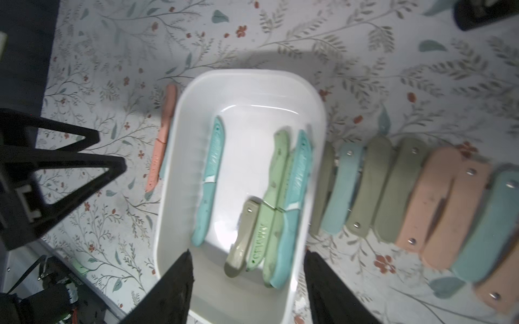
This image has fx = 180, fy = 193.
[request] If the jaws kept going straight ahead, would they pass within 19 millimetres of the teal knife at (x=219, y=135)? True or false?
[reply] False.
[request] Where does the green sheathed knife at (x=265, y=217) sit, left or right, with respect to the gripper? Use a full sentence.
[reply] To reach the green sheathed knife at (x=265, y=217), the hand has to go right.
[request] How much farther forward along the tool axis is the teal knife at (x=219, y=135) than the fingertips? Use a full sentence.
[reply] The forward offset of the teal knife at (x=219, y=135) from the gripper's fingertips along the approach axis is 177 millimetres.
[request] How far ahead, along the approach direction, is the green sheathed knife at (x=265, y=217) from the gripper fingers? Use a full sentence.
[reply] The approach-axis offset between the TCP and the green sheathed knife at (x=265, y=217) is 110 millimetres.
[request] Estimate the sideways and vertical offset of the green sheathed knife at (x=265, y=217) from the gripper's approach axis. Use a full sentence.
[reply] In the gripper frame, pointing the fingers straight at the green sheathed knife at (x=265, y=217) calls for a shift of 16 millimetres right and 74 millimetres down.
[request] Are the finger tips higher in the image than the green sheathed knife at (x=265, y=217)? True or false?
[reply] False.
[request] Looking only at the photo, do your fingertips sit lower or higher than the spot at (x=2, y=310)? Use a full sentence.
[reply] In the photo, the fingertips appear higher than the spot at (x=2, y=310).
